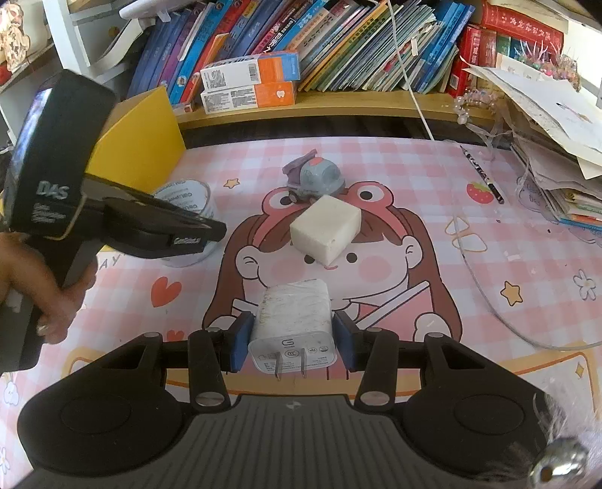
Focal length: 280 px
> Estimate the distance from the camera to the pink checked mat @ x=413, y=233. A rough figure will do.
about 25 cm
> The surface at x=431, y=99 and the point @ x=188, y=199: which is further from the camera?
the surface at x=431, y=99
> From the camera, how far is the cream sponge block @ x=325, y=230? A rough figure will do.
about 23 cm
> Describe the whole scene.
A desk is covered by a pink checked mat printed with a cartoon girl, and a white charger sits between the jaws of a black gripper. A pale block and a small grey-blue object lie beyond it, and a hand holds a black device marked DAS at the left. Behind them is a wooden shelf full of books, with a pile of papers on the right.
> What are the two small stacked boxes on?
The two small boxes are on the wooden shelf, in front of the books.
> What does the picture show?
A black gripper is at a white plug charger on a desk with a pink checked, cartoon-printed mat, while a hand holds another black device at the left.
